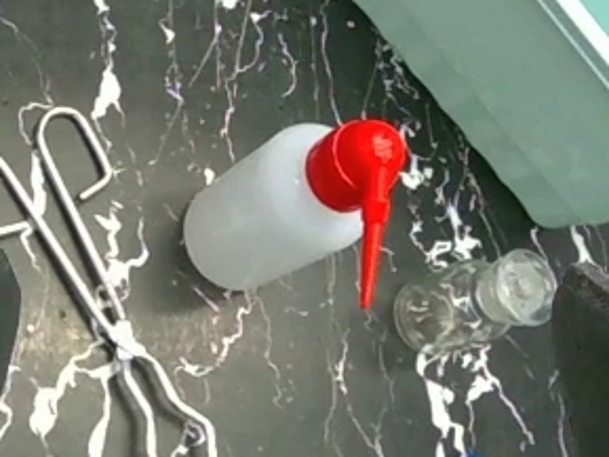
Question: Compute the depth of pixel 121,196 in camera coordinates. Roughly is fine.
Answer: Depth: 462 mm.

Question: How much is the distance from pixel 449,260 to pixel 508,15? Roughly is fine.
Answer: Roughly 154 mm.

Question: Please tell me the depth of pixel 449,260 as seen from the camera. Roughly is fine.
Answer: Looks like 553 mm.

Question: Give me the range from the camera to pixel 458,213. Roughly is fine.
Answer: Somewhere near 565 mm.

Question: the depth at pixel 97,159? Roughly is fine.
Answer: Its depth is about 460 mm.

